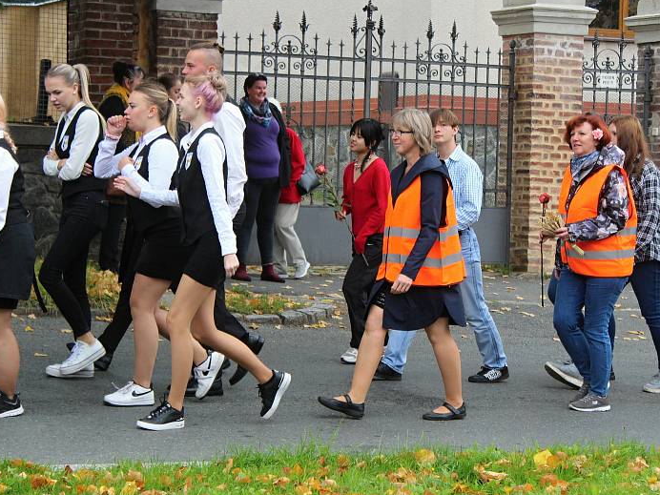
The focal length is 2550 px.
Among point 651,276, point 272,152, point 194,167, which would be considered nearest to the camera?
point 194,167

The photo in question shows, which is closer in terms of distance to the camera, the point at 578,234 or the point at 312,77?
the point at 578,234

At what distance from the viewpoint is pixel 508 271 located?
2998 centimetres

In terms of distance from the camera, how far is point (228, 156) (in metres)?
14.6

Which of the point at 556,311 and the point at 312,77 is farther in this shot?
the point at 312,77

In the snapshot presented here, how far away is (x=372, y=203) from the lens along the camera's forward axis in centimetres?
1697

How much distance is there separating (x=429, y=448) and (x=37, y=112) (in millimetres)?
17659

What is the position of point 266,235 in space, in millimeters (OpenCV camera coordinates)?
(-632, -123, 25378)

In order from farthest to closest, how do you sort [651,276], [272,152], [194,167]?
[272,152]
[651,276]
[194,167]

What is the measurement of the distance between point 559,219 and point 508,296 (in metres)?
10.4

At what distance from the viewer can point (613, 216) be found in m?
15.0

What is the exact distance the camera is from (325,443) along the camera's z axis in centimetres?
1299

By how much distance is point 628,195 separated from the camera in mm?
15166

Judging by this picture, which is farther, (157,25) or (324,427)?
(157,25)

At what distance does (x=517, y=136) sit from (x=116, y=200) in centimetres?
1195

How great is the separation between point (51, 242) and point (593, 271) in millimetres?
10837

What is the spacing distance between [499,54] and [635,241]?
13.8m

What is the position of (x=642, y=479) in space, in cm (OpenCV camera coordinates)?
(141, 105, 1153)

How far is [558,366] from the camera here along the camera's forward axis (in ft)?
55.8

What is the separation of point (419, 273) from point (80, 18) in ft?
46.1

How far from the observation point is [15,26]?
33.0 metres

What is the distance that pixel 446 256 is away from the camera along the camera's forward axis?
14326 millimetres

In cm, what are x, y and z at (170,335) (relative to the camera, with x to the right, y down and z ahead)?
(-84, 46, 1340)
